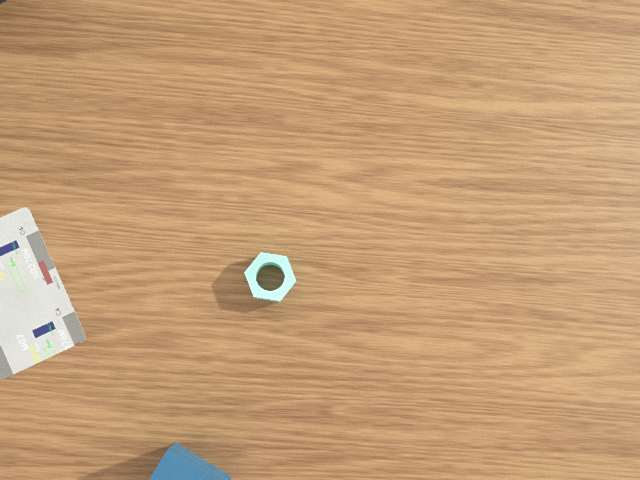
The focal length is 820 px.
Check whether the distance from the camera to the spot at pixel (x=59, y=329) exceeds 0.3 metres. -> yep
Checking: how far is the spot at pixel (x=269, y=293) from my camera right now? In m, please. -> 0.466 metres
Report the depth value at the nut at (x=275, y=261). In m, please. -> 0.469 metres
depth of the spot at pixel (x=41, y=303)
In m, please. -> 0.471 metres
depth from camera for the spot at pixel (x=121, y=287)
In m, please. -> 0.475 metres
